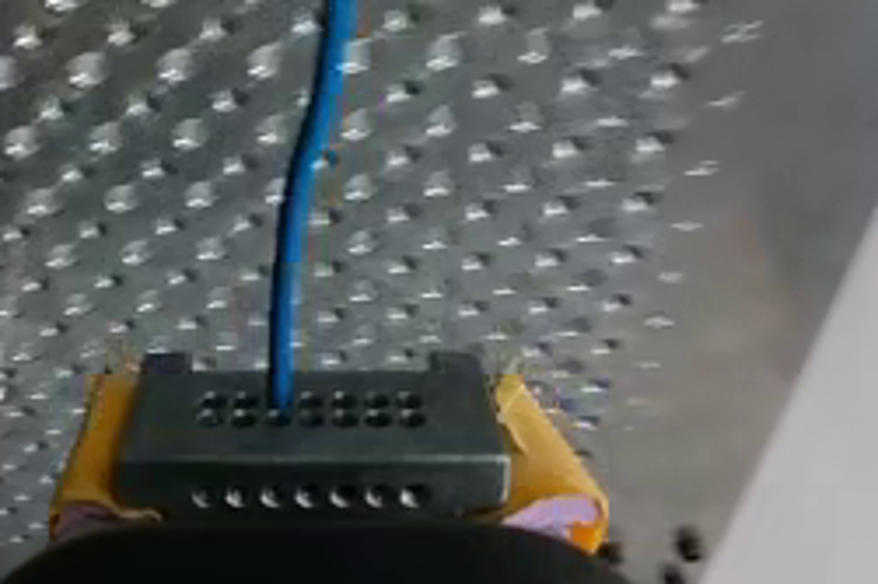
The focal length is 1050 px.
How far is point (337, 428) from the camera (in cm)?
11.3
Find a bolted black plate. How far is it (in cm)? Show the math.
Pixel: (383, 449)
Edge pixels: (124, 437), (501, 437)
Apparent size = 501 - 124 = 377 px
Real size: about 4.0 cm
Distance = focal length * real size / apparent size = 1050 * 4.0 / 377 = 11.1 cm
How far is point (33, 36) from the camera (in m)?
0.227
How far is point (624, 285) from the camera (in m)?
0.289
